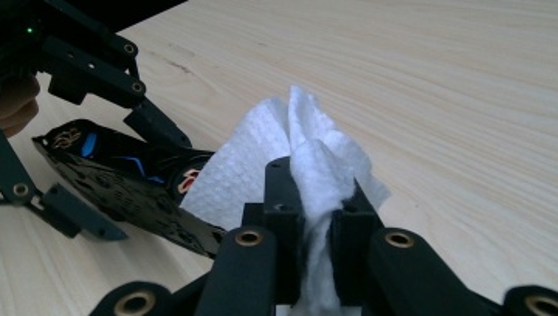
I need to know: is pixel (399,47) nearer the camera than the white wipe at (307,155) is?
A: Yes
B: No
B: No
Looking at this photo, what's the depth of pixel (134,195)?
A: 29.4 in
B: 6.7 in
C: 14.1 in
B: 6.7 in
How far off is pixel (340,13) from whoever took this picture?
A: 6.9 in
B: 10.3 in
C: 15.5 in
C: 15.5 in
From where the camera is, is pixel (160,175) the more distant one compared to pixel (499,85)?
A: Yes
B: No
B: No
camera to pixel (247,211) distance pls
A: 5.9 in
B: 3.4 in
B: 3.4 in
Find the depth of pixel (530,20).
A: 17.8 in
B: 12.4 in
B: 12.4 in
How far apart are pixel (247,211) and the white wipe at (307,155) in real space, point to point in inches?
0.9 in
